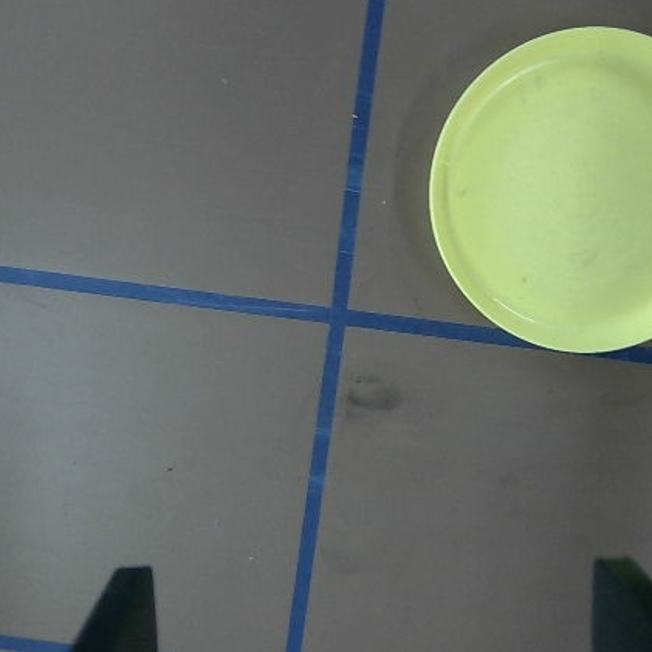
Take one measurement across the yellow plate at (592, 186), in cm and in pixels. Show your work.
Physical span ~ 18.6 cm
Opposite edges: (590, 28), (590, 350)
Span in the image = 350 - 28 = 322 px
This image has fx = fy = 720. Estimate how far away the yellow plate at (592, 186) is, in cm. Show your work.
Distance = focal length * physical span / span in the image = 720 * 18.6 / 322 = 41.6 cm
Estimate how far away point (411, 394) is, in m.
0.443
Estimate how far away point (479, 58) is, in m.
0.421
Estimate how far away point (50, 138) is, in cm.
42.8
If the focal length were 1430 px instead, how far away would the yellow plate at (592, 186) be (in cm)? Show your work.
Distance = focal length * physical span / span in the image = 1430 * 18.6 / 322 = 82.6 cm
